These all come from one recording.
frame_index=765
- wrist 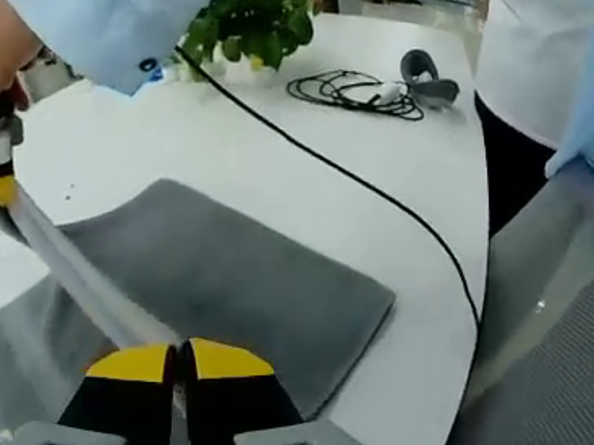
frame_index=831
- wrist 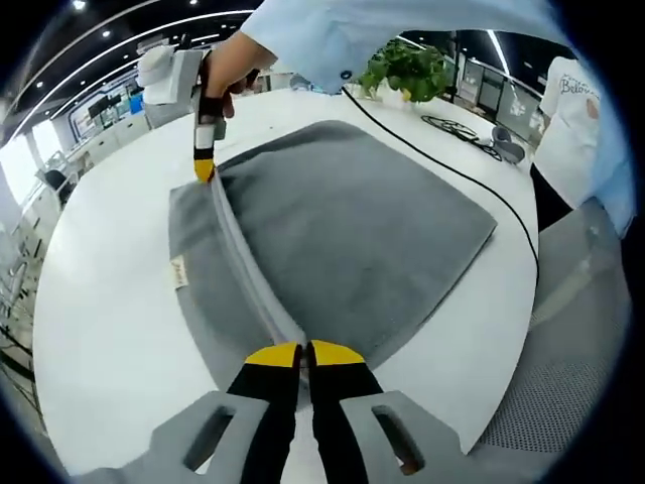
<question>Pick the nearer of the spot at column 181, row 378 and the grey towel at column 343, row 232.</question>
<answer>spot at column 181, row 378</answer>
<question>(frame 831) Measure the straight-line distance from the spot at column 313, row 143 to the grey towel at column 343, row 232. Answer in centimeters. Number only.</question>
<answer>21.7</answer>
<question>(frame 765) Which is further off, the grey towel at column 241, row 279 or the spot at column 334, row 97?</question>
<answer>spot at column 334, row 97</answer>
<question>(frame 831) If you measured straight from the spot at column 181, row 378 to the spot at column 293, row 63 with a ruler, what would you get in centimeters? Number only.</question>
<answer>25.4</answer>
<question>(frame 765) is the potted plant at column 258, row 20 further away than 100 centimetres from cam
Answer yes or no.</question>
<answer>no</answer>
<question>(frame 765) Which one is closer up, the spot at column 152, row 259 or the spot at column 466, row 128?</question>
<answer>spot at column 152, row 259</answer>
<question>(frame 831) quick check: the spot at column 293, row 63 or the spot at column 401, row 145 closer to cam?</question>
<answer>spot at column 293, row 63</answer>
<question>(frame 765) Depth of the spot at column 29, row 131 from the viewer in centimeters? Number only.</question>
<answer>63.9</answer>
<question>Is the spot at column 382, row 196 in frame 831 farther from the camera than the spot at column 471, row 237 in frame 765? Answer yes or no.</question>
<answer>no</answer>
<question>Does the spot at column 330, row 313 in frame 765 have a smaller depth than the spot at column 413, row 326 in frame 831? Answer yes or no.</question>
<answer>no</answer>
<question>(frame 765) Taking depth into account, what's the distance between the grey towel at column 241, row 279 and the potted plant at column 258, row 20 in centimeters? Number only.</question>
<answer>56.0</answer>
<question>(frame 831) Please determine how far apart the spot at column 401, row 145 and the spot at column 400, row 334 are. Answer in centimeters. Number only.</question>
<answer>38.5</answer>
